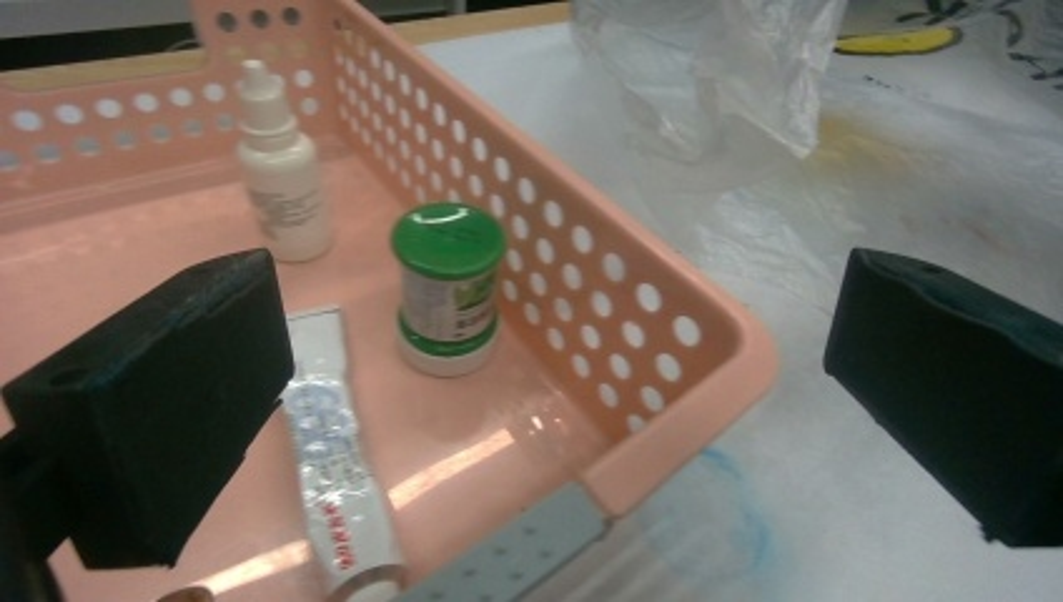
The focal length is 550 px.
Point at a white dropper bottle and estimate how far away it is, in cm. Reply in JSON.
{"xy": [274, 151], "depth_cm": 21.2}
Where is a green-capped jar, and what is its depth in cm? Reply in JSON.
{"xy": [447, 237], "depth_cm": 18.7}
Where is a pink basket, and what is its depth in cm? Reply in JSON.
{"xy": [633, 364], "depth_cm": 17.3}
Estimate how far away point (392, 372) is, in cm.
21.1
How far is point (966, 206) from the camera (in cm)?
34.7
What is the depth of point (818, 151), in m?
0.376
